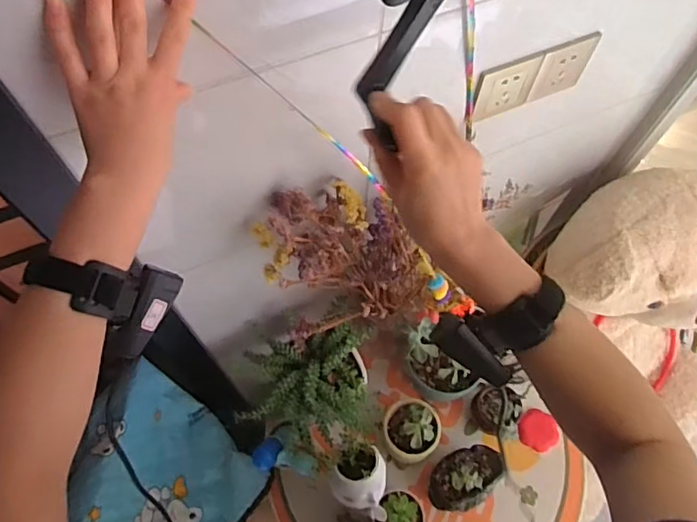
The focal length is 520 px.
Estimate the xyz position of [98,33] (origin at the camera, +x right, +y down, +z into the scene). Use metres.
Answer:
(-0.170, -0.155, 0.350)

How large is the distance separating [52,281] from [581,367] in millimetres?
375

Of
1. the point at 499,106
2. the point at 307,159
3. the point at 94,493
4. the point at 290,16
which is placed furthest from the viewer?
the point at 290,16

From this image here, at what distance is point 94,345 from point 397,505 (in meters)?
0.650

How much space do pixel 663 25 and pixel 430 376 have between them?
0.645 metres

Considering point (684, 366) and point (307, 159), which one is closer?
point (307, 159)

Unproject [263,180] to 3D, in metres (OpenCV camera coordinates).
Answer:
(-0.101, -0.095, 0.619)

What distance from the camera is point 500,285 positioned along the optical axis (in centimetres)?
39.5

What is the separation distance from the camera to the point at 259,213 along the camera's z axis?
65.4cm

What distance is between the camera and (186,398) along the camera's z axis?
97.1cm

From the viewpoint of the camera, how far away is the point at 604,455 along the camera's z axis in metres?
0.387

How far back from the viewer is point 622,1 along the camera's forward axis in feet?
2.586

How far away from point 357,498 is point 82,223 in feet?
2.090

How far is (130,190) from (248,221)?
284mm

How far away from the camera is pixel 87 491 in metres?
0.735

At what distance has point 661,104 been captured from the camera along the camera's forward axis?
856 mm

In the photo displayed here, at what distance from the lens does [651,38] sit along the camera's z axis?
0.761m

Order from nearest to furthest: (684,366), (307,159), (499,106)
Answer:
1. (307,159)
2. (499,106)
3. (684,366)

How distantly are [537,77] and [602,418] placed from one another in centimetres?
44.2

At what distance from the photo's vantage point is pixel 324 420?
0.845m

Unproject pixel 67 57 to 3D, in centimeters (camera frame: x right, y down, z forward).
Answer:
(-19.5, -14.1, 35.7)

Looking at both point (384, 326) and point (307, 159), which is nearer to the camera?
point (307, 159)
